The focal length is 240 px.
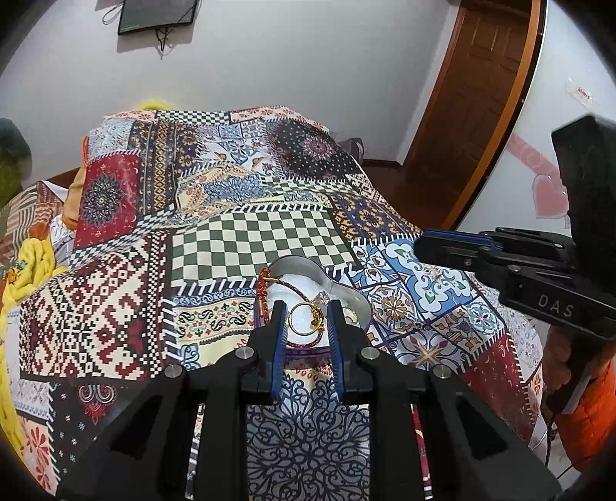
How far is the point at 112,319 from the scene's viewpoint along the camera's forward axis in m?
0.155

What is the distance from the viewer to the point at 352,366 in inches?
2.98

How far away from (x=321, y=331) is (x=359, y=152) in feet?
5.170

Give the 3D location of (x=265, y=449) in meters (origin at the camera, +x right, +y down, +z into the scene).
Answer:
(-0.029, 0.131, 0.111)

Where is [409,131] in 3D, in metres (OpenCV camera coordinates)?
(0.938, -1.103, 1.888)

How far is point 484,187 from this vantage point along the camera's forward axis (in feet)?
3.071

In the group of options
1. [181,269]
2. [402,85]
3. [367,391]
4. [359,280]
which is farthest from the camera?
[402,85]

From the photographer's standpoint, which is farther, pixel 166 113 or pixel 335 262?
pixel 166 113

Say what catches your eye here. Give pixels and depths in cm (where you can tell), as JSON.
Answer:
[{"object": "gold ring", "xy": [305, 318]}, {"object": "wooden door", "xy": [481, 96], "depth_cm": 114.7}, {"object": "red braided bracelet", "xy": [261, 292]}, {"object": "heart-shaped purple tin", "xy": [348, 295], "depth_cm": 20.7}, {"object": "patchwork bedspread", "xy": [250, 239], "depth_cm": 26.3}]

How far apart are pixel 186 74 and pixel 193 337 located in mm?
1347

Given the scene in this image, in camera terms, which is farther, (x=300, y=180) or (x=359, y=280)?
(x=300, y=180)

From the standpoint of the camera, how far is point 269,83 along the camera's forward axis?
1.146 m

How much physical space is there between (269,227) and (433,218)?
5.990ft

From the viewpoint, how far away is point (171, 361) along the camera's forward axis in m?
0.153

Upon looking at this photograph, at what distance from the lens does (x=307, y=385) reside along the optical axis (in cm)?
16.0

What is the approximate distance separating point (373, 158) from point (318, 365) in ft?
6.990

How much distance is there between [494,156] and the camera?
0.816 meters

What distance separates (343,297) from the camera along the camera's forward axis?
0.207 metres
